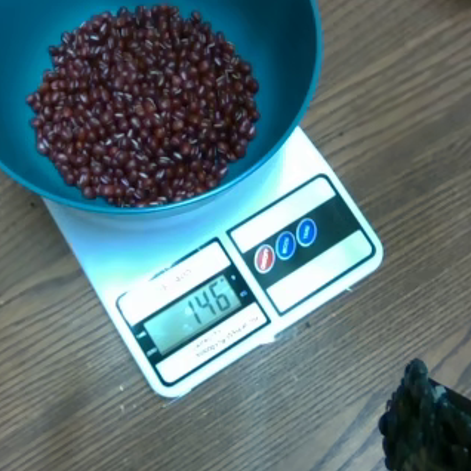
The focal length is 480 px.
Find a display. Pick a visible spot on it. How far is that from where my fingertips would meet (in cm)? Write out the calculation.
Where the fingertips would meet: pixel (164, 396), depth ≈ 9.5 cm
Display: pixel (212, 301), depth ≈ 26.6 cm
Ahead = object depth − fingertip depth = 26.6 − 9.5 = 17.1 cm
Right of the fingertips ≈ 2.5 cm
Down from the fingertips ≈ 0.8 cm
Distance = √(ahead² + right² + down²) = √(17.1² + 2.5² + 0.8²) = 17.3 cm
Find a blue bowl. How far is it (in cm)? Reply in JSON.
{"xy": [30, 0], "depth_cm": 25.4}
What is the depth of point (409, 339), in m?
0.272
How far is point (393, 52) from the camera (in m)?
0.322
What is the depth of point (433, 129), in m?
0.306
